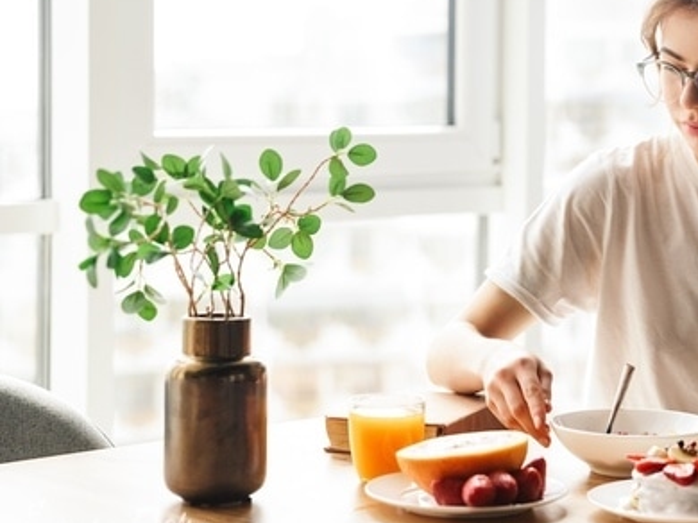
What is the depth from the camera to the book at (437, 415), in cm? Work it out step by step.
Opposite edges: (324, 432), (486, 406)
Actual size parallel to the image plane ≈ 17.8 cm
Size in the image = √((486 - 324)² + (432 - 406)²) = 164 px
Focal length ≈ 1670 px
Distance from the camera = focal length · actual size / size in the image = 1670 · 17.8 / 164 = 181.3 cm
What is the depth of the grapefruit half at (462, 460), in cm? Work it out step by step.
Opposite edges: (400, 471), (528, 439)
Actual size parallel to the image plane ≈ 12.1 cm
Size in the image = √((528 - 400)² + (471 - 439)²) = 132 px
Distance from the camera = focal length · actual size / size in the image = 1670 · 12.1 / 132 = 153.1 cm
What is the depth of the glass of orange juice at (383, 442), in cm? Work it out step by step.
Opposite edges: (367, 396), (367, 481)
Actual size parallel to the image plane ≈ 8.4 cm
Size in the image = 481 - 396 = 85 px
Distance from the camera = focal length · actual size / size in the image = 1670 · 8.4 / 85 = 165.0 cm
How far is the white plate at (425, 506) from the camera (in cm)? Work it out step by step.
Opposite edges: (363, 490), (561, 498)
Actual size parallel to the image plane ≈ 18.2 cm
Size in the image = √((561 - 363)² + (498 - 490)²) = 198 px
Distance from the camera = focal length · actual size / size in the image = 1670 · 18.2 / 198 = 153.5 cm
